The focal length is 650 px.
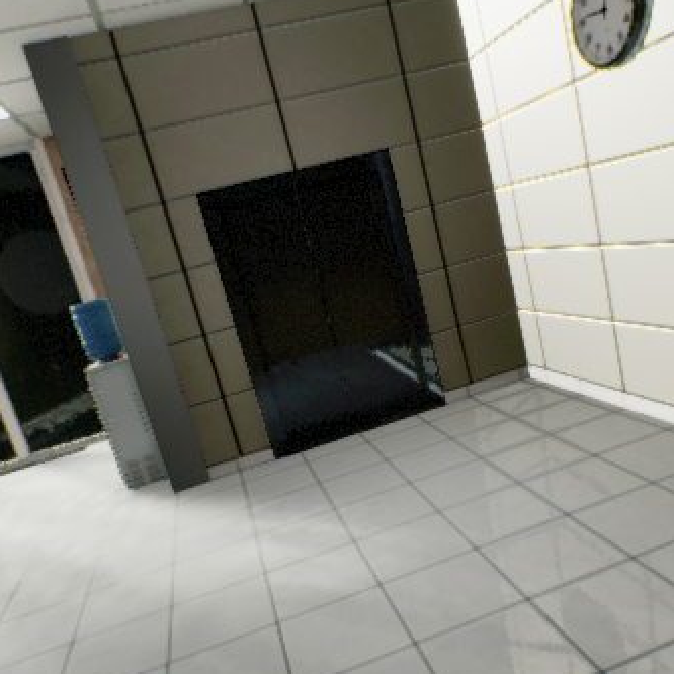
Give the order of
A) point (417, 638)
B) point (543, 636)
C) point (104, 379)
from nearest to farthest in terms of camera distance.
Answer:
1. point (543, 636)
2. point (417, 638)
3. point (104, 379)

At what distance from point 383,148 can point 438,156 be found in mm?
452

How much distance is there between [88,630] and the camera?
3258 mm

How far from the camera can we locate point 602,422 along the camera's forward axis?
419 cm

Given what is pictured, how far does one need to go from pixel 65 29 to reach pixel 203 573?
3.58 m

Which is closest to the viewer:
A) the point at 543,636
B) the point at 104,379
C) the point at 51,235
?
the point at 543,636

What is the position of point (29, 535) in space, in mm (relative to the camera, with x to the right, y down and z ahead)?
(-2337, 1525, 4907)

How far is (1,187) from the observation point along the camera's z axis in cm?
718

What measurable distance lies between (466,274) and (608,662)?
362 centimetres

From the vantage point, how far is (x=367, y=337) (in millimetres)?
5350

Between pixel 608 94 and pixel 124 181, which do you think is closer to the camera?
pixel 608 94

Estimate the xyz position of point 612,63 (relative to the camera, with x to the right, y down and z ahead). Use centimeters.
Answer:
(147, -144, 351)

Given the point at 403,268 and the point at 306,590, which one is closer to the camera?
the point at 306,590

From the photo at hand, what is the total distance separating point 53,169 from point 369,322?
4076 mm

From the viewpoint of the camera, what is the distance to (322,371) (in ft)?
17.4

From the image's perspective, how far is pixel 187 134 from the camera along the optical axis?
479cm

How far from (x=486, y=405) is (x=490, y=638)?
2.85 metres

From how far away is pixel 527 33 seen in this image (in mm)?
4342

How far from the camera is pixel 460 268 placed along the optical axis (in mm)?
5341

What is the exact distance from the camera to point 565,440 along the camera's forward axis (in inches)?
159

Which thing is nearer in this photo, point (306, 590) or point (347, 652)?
point (347, 652)

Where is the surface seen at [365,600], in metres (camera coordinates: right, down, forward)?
(0.13, 1.20, 2.87)

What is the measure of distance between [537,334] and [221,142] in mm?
2877
